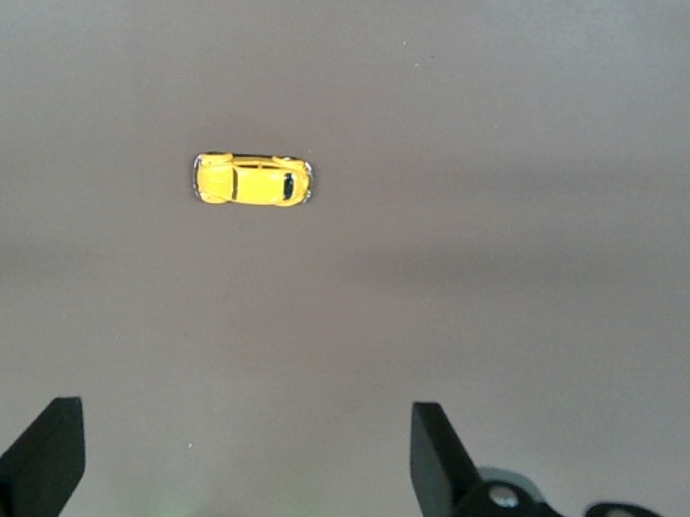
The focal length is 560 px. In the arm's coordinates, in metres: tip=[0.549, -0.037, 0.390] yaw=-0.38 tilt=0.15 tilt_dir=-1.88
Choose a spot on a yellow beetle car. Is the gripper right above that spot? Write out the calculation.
Yellow beetle car: pixel (267, 180)
Going straight down, the gripper lands at: (268, 172)
Error right in the image ~ -0.001 m
Error up in the image ~ -0.008 m
Image right, in the arm's axes = (cos(yaw), sin(yaw)) = (cos(-0.38), sin(-0.38)) = (0.929, -0.371)
Image up, in the arm's axes = (-sin(yaw), cos(yaw)) = (0.371, 0.929)
Move = error right * image right + error up * image up = -0.001 * (0.929, -0.371) + (-0.008) * (0.371, 0.929) = (-0.004, -0.007) m
Target = tip + move = (0.549, -0.037) + (-0.004, -0.007) = (0.545, -0.044) m
Distance to move = sqrt((-0.004)**2 + (-0.007)**2) = 0.008 m
Lined up (within 0.02 m)? 0.008 < 0.02, so yes
